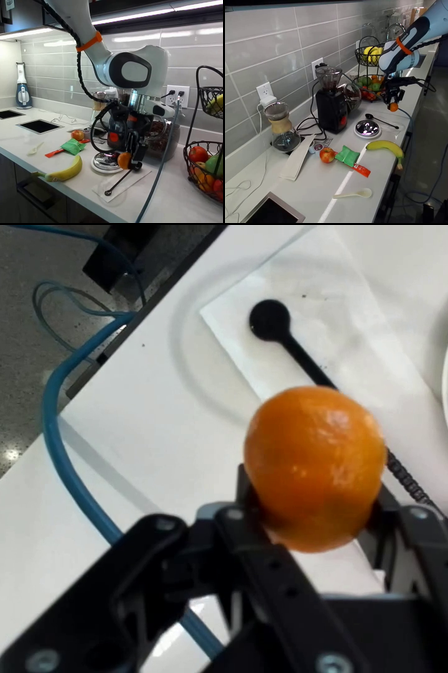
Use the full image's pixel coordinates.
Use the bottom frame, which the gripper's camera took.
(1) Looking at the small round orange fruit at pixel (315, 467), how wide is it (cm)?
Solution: The small round orange fruit at pixel (315, 467): about 4.4 centimetres.
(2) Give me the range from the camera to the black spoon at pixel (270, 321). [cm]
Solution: Its depth is about 24.1 centimetres.
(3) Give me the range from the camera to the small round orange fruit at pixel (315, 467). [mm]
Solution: About 137 millimetres.
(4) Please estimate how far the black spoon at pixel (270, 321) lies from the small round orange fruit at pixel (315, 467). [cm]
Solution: 12.8 centimetres
